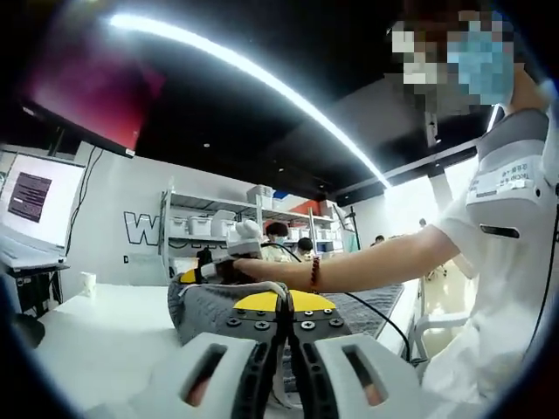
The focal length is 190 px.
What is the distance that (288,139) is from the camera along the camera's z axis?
10.173ft

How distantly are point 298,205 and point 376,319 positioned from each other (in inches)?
187.22

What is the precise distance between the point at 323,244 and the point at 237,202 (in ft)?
9.76

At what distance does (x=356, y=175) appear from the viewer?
4732 millimetres

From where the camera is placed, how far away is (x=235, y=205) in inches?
115.80

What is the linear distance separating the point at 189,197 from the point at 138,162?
116.7 cm

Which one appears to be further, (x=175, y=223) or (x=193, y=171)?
(x=193, y=171)

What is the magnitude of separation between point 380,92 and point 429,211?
4.01 m

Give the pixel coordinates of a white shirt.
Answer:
[498,288]

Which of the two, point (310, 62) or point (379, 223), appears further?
point (379, 223)

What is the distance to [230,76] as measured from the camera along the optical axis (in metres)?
1.76

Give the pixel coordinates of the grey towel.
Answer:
(205,310)

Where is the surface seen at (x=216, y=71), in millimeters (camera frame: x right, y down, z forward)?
(-784, -1627, 1634)

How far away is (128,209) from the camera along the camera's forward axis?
2.01 meters

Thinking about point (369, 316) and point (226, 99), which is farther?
point (226, 99)

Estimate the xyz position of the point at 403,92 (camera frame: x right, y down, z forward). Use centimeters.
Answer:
(195.5, -187.0, 206.4)

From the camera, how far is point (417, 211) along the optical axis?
14.729 ft

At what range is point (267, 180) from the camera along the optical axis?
415.1cm

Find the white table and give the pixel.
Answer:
(105, 336)

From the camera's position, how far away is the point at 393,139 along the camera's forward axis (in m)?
3.32
